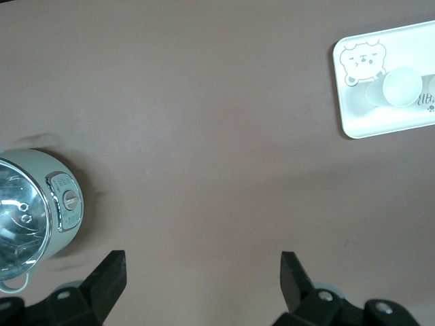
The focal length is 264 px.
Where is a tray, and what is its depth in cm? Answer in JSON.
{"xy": [380, 119], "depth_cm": 59.0}
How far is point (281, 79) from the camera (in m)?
0.582
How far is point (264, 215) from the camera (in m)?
0.615
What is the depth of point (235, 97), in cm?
58.6
